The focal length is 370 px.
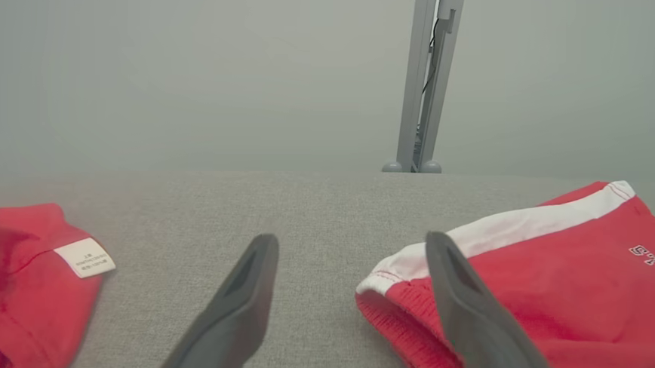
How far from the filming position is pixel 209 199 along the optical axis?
36.2cm

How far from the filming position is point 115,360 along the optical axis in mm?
207

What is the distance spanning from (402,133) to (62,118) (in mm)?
619

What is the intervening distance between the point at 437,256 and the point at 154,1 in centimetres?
65.5

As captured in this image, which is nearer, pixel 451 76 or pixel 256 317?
pixel 256 317

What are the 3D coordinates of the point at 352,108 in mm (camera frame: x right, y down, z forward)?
(44, -130, 666)

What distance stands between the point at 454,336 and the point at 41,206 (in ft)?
1.107

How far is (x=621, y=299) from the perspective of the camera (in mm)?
193

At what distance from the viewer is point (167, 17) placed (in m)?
0.612

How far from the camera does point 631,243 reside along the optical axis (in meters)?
0.268

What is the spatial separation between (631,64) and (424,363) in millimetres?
694

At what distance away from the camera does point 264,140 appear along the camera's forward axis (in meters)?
0.707

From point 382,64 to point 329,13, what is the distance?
114 mm

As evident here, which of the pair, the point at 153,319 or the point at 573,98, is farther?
the point at 573,98

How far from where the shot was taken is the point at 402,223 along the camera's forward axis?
31.9cm

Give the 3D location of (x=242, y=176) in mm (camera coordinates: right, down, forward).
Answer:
(-90, -7, 409)

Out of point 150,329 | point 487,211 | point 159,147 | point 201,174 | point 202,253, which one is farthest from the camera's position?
point 159,147

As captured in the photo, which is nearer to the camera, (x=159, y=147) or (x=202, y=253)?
(x=202, y=253)

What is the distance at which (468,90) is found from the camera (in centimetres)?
64.4

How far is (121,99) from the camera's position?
2.247 ft

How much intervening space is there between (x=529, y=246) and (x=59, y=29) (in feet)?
2.442

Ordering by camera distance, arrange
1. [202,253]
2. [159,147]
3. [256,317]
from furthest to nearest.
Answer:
[159,147] > [202,253] > [256,317]

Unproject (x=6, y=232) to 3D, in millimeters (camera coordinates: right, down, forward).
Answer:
(-211, 32, 251)
